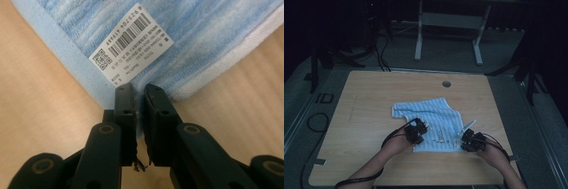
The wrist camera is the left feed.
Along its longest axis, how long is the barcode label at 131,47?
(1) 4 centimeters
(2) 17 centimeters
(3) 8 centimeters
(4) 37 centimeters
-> 1
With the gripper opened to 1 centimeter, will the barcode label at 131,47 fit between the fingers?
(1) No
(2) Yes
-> 1
